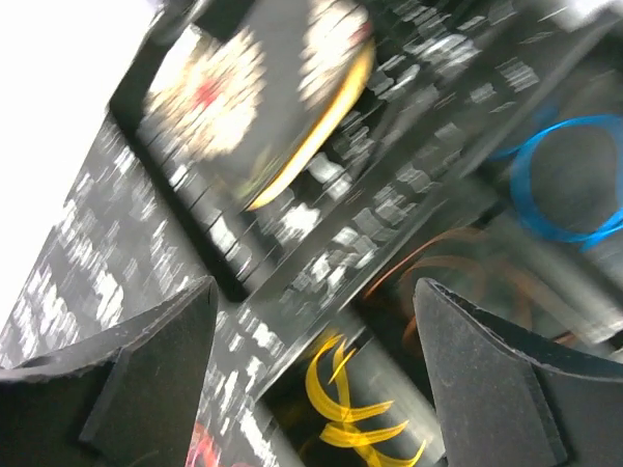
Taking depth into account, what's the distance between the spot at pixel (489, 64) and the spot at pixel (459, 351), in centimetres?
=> 27.2cm
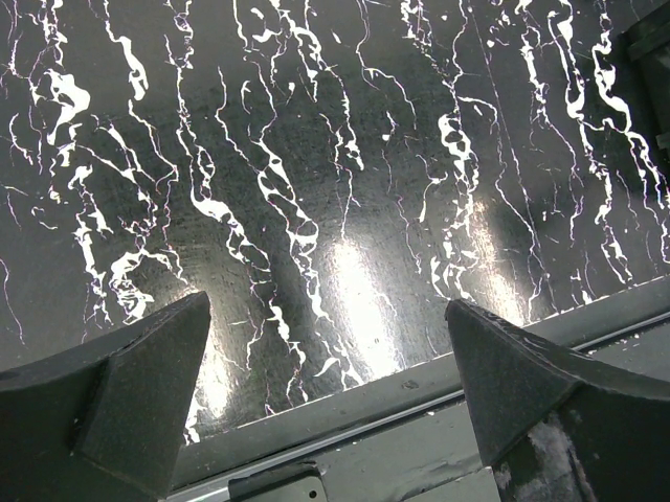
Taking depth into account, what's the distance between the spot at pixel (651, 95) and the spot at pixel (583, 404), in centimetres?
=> 45.0cm
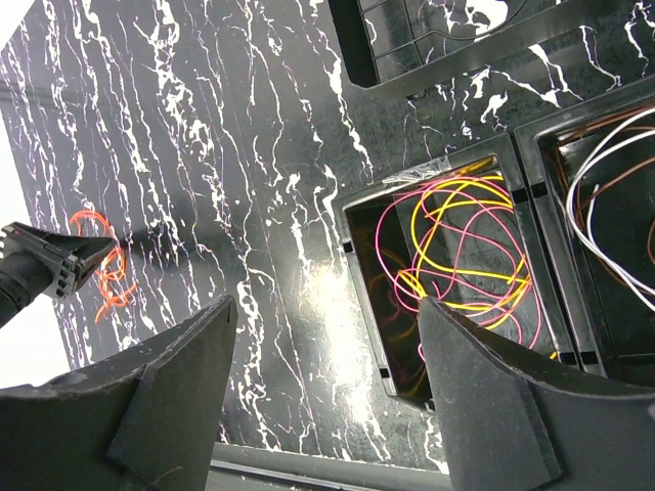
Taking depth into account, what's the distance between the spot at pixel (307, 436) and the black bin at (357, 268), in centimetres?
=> 25.4cm
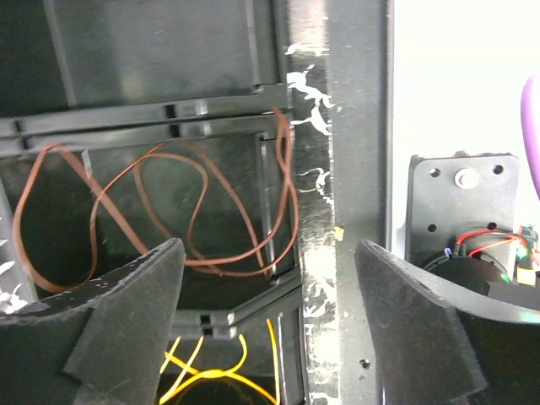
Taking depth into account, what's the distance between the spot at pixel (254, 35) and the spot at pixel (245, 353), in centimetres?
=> 25.3cm
